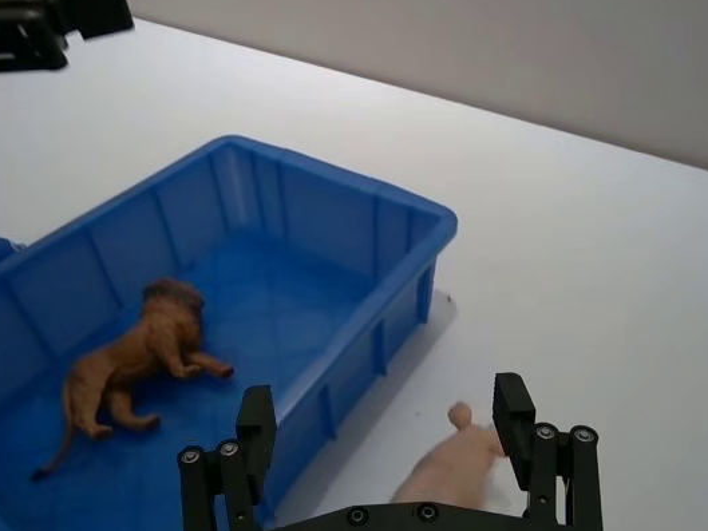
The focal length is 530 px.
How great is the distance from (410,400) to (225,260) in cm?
16.3

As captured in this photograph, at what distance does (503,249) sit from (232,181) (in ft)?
0.652

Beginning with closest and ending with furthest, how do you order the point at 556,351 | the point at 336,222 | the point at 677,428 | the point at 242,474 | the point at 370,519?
the point at 370,519, the point at 242,474, the point at 677,428, the point at 556,351, the point at 336,222

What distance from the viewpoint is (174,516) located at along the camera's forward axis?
246mm

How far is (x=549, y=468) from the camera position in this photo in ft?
0.455

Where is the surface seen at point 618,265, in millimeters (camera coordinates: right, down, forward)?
(185, 0, 361)

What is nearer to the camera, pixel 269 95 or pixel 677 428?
pixel 677 428

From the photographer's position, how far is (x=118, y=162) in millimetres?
484

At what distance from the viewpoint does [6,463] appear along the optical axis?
26.4 cm

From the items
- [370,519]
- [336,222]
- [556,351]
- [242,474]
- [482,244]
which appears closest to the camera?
[370,519]

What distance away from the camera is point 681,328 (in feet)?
1.045

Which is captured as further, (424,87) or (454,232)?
(424,87)

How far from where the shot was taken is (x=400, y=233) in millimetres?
314

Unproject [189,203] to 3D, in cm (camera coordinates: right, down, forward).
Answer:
(-10.6, -4.0, 34.4)

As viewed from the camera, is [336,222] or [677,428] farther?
[336,222]

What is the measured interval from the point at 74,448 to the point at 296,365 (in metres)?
0.120

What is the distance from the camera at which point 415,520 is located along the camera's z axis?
0.108 meters

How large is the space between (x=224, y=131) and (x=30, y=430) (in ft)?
1.077

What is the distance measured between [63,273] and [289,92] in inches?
13.80

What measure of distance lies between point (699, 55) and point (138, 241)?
1.454 feet

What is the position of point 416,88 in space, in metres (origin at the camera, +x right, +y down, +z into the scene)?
(0.069, -0.194, 0.574)

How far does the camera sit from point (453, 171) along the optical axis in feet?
1.483

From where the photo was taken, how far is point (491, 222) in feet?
1.318
